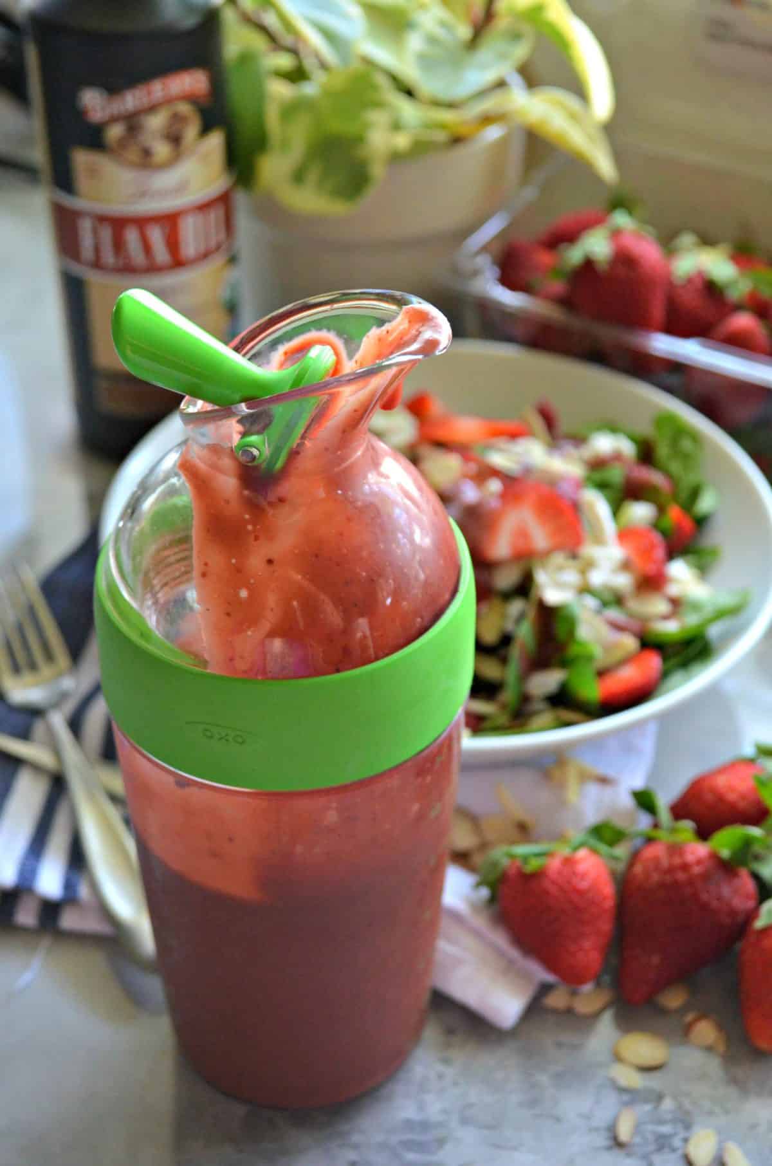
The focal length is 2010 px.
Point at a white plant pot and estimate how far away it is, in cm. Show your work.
Position in the image: (379, 226)
Endpoints: (244, 282), (522, 168)
Size in pixels = √((522 − 244)² + (282 − 168)²) = 300 px
Physical size ≈ 11.8 cm
Distance = focal length × physical size / size in pixels = 2010 × 11.8 / 300 = 79.1 cm
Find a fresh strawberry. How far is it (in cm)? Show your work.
Position in the image: (679, 914)
Endpoints: (625, 999), (717, 836)
Size in pixels = √((717 − 625)² + (999 − 836)²) = 187 px
Physical size ≈ 5.3 cm
Distance = focal length × physical size / size in pixels = 2010 × 5.3 / 187 = 57.0 cm
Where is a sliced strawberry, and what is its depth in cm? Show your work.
Position in the image: (522, 524)
Endpoints: (463, 531), (579, 517)
Size in pixels = √((579 − 463)² + (531 − 517)²) = 117 px
Physical size ≈ 3.7 cm
Distance = focal length × physical size / size in pixels = 2010 × 3.7 / 117 = 63.6 cm
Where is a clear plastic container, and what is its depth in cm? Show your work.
Position in the image: (294, 719)
Endpoints: (288, 1103), (305, 304)
Size in pixels = √((305 − 288)² + (1103 − 304)²) = 799 px
Physical size ≈ 18.8 cm
Distance = focal length × physical size / size in pixels = 2010 × 18.8 / 799 = 47.3 cm
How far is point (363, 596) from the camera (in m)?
0.46
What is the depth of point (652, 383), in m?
0.76
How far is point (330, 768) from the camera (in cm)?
46.5
